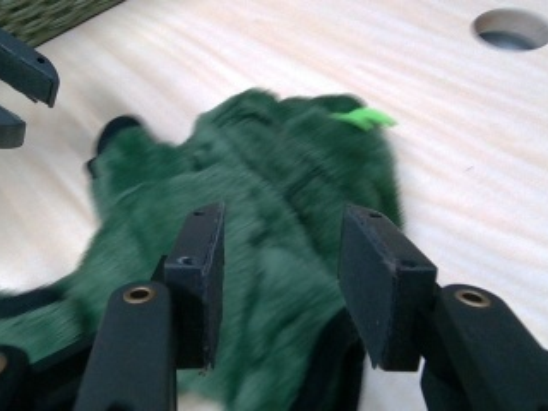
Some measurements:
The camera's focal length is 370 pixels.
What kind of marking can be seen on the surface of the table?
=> Pale wood grain streaks
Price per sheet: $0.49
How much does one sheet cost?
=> One sheet costs $0.49.
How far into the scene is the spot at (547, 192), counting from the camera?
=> 20.2 centimeters
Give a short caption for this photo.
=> Gripper above fuzzy green fabric on a table
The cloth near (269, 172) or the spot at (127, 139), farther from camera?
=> the cloth near (269, 172)
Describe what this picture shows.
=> Black gripper fingers are held over a crumpled, fuzzy dark green fabric item with black trim and a bright green piece, lying on a light wood-grain table with a round hole in it.
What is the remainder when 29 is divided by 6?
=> Five
